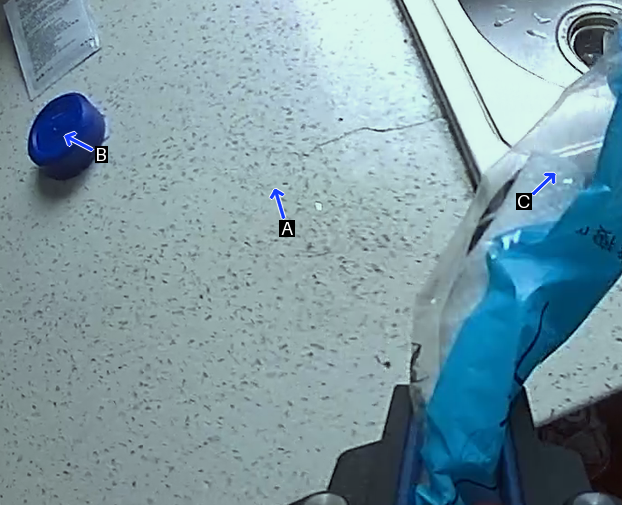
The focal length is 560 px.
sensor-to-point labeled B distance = 25.7 centimeters.
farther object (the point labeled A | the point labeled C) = The point labeled A.
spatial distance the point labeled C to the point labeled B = 24.1 centimeters.
